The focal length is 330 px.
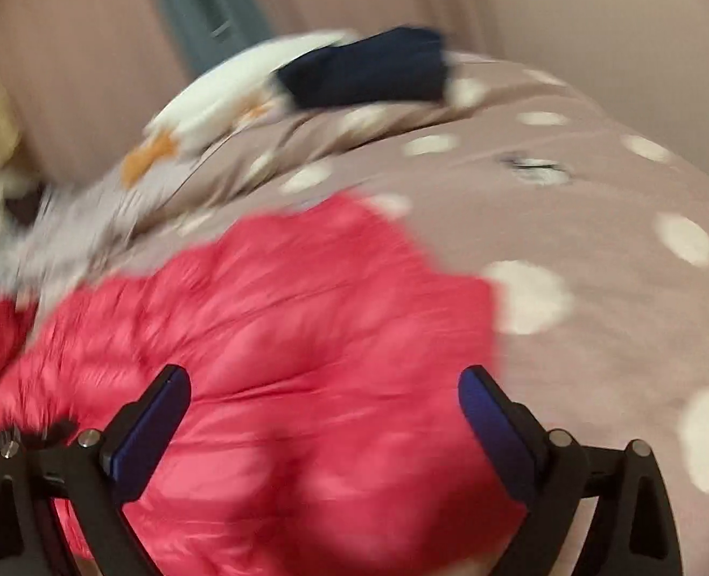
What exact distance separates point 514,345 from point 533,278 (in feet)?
0.215

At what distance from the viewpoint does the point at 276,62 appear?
2.029 ft

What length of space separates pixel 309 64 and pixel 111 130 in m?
1.249

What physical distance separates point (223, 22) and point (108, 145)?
31.14 inches

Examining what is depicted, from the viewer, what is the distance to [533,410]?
0.553 ft

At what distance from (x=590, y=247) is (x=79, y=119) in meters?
1.854

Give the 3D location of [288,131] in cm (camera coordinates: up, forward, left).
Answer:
(26.7, 51.6, 11.0)

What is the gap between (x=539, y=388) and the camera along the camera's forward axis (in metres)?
0.176

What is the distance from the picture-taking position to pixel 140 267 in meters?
0.482

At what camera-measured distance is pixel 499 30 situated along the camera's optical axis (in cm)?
99.9

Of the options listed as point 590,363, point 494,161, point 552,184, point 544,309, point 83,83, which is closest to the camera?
point 590,363

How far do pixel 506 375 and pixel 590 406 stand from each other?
62 mm

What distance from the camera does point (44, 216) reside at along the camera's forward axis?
34.76 inches

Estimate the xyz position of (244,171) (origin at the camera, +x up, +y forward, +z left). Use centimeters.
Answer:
(19.7, 51.5, 18.4)

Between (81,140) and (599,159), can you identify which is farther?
(81,140)

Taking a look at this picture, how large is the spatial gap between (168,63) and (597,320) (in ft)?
5.096

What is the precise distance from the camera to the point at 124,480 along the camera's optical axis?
57mm

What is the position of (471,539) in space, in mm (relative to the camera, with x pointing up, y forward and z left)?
(-112, 110, -55)

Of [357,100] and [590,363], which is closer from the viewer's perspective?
[590,363]

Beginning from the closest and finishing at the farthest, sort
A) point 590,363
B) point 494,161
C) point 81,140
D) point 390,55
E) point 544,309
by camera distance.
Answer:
point 590,363, point 544,309, point 494,161, point 390,55, point 81,140

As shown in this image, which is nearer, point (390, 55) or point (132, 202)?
point (390, 55)

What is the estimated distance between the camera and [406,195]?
1.227ft

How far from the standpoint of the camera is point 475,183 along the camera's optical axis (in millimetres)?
350
